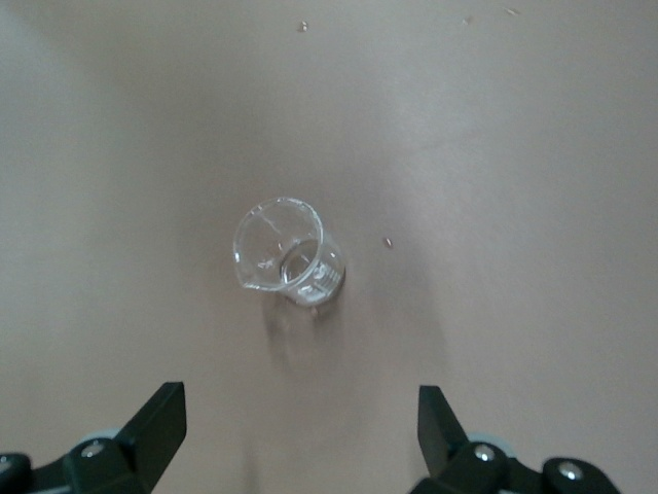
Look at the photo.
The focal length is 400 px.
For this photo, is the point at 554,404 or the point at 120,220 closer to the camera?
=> The point at 554,404
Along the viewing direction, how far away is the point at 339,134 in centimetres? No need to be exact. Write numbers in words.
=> Twenty-seven centimetres
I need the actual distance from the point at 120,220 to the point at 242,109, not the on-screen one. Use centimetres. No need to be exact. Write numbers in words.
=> Thirteen centimetres
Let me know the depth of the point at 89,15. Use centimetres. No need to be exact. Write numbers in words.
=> Thirty-eight centimetres
